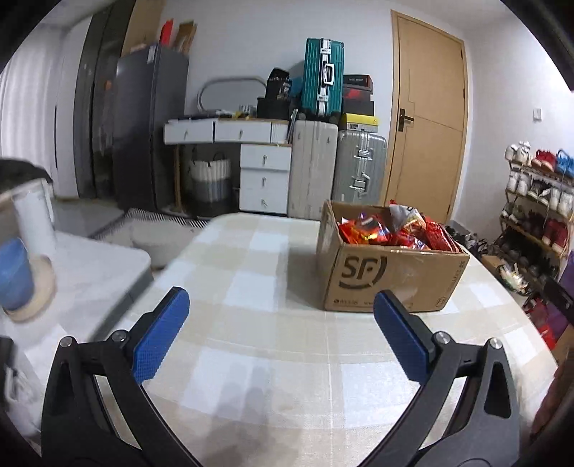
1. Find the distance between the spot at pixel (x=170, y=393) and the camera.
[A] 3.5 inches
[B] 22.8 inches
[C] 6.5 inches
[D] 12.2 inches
[C]
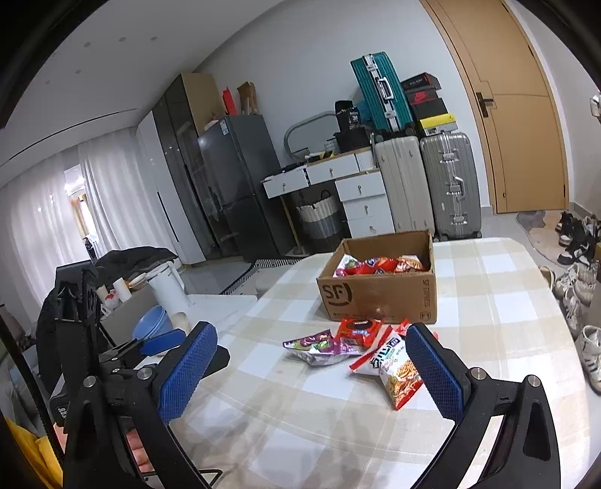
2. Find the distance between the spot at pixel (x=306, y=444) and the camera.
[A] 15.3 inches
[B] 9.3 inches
[B]
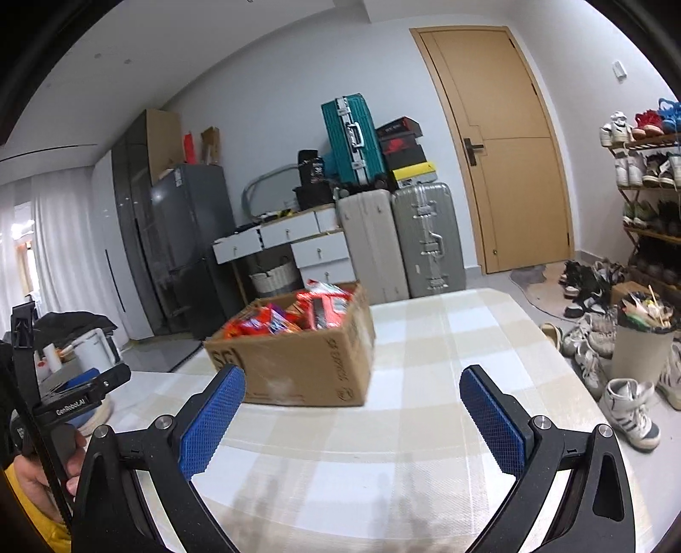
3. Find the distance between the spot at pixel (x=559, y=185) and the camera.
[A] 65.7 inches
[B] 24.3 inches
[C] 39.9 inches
[A]
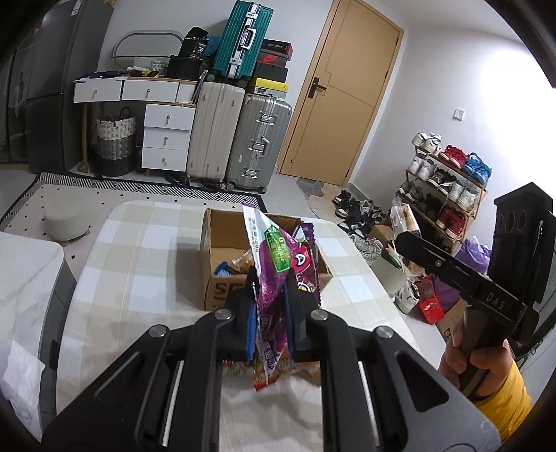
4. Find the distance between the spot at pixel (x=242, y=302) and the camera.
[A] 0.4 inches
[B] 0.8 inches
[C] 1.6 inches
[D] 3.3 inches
[D]
